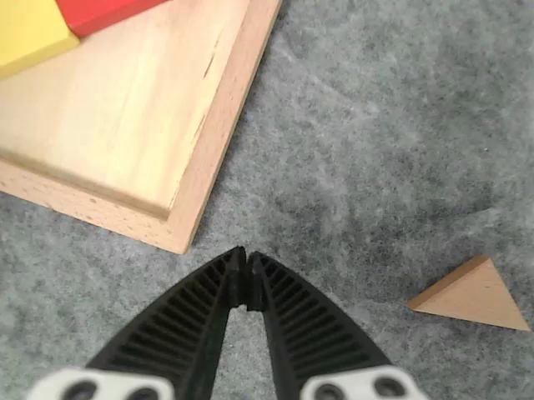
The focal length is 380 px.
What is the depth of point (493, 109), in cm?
14.4
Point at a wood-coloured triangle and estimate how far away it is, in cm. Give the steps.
Location: (471, 296)
Edge pixels: (468, 320), (480, 256)
Size in the image = sqrt((480 - 468)**2 + (320 - 256)**2) = 65 px
Real size ~ 2.4 cm
Depth = focal length * real size / size in the image = 380 * 2.4 / 65 = 14.0 cm
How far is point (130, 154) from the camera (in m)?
0.14
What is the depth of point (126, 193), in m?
0.14
